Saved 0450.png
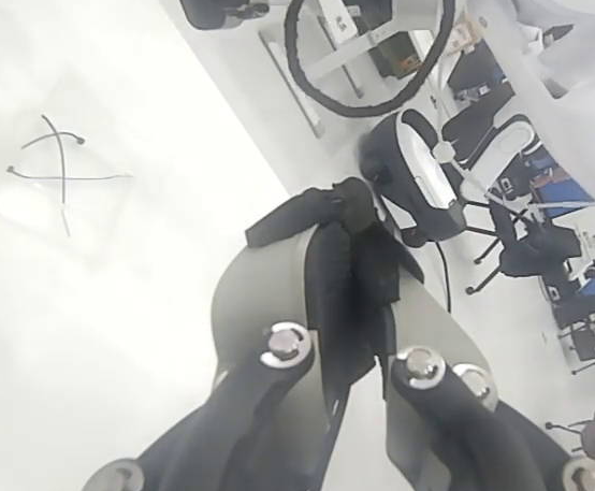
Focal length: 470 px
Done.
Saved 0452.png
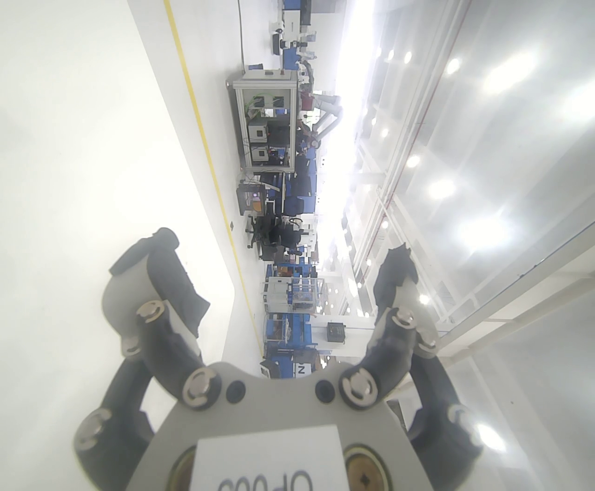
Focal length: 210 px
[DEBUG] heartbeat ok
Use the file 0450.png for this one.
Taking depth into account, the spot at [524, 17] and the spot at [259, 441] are 238mm apart.
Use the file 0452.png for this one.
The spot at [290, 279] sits 5844mm from the camera.
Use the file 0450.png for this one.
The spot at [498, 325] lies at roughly 3226mm from the camera.
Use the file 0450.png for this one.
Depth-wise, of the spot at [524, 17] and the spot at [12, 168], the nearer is the spot at [524, 17].
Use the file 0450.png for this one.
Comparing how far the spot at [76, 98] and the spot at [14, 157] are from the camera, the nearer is the spot at [14, 157].
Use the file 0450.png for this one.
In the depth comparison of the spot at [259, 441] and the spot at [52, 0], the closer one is the spot at [259, 441].
